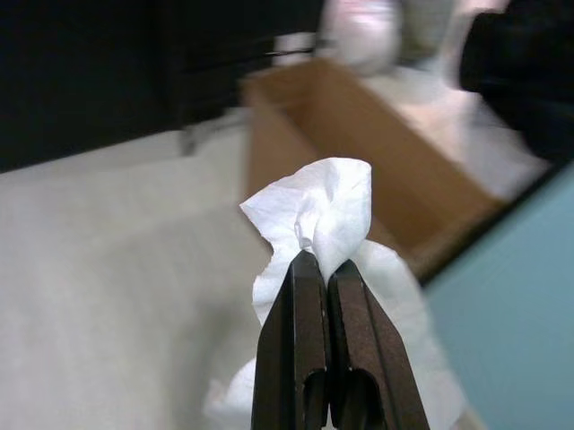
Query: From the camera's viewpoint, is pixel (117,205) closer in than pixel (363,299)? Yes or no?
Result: No
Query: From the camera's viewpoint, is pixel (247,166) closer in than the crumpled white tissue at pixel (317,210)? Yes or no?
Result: No
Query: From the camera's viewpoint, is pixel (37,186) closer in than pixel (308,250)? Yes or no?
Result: No
